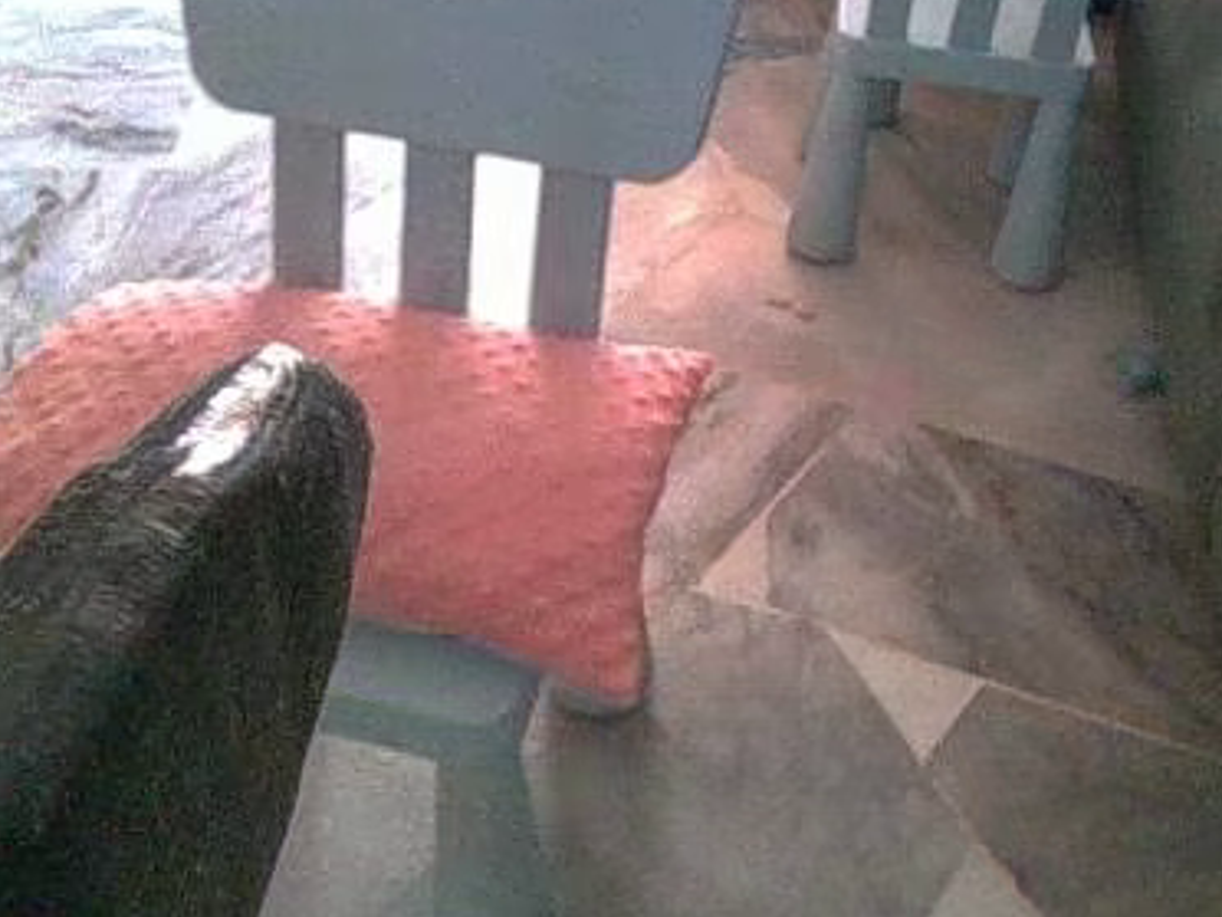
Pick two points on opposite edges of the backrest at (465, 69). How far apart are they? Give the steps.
Physical size ≈ 34.1 cm
Edge pixels: (188, 20), (709, 112)
Size in the image = sqrt((709 - 188)^2 + (112 - 20)^2) = 529 px
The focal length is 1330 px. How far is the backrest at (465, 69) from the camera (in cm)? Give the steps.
Distance = focal length * physical size / size in the image = 1330 * 34.1 / 529 = 85.7 cm
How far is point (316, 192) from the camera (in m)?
0.890
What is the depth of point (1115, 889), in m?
0.986
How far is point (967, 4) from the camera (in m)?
1.426
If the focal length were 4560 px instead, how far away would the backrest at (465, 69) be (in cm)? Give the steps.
Distance = focal length * physical size / size in the image = 4560 * 34.1 / 529 = 293.9 cm
